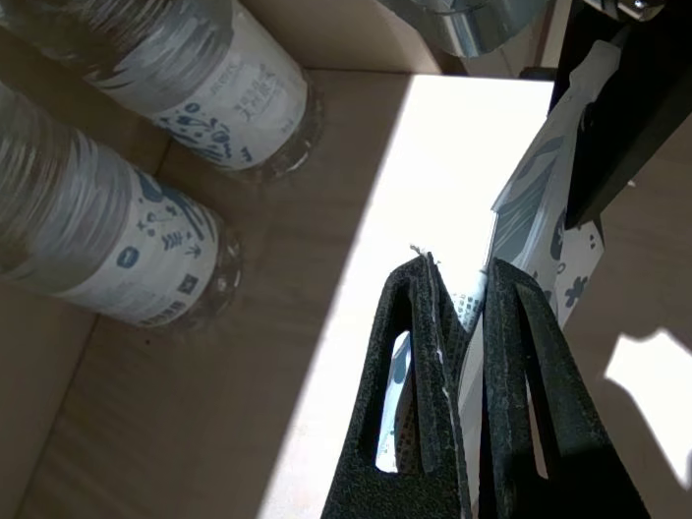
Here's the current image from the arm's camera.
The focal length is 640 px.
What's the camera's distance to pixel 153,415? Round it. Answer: It's 34 centimetres away.
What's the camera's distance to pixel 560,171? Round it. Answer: It's 15 centimetres away.
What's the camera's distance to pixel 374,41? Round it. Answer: It's 32 centimetres away.
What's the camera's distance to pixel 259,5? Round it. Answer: It's 33 centimetres away.
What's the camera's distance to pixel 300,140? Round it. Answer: It's 33 centimetres away.
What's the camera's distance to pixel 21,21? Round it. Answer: It's 24 centimetres away.
